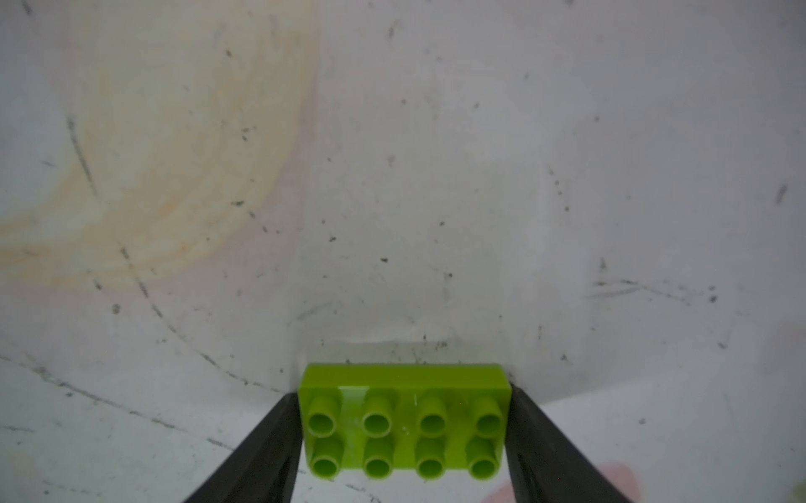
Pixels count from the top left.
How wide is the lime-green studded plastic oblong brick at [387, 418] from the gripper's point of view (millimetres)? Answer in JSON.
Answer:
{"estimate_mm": 32}
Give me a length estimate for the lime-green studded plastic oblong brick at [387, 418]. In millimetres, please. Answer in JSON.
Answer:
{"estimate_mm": 60}
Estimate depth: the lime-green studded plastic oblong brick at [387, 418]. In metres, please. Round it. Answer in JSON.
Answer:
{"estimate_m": 0.08}
